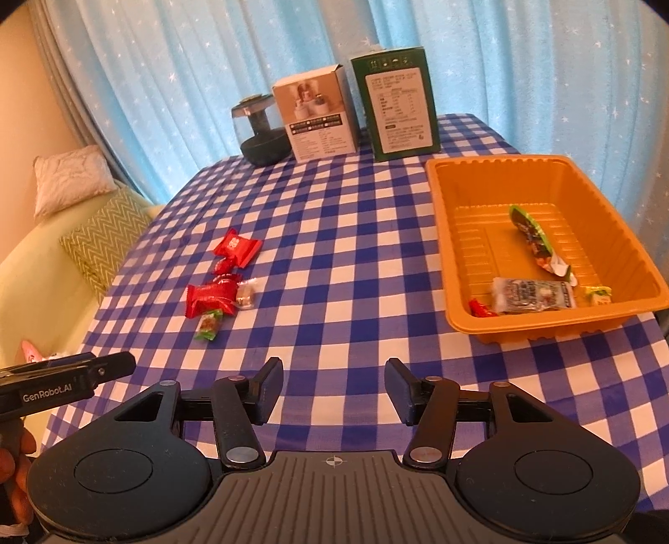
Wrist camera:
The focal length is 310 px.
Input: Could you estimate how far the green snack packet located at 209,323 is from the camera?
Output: roughly 13.6 inches
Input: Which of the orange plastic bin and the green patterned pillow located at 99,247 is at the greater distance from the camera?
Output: the green patterned pillow
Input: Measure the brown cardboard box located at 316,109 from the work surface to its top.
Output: roughly 6.9 inches
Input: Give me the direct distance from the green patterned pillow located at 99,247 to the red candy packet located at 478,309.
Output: roughly 53.9 inches
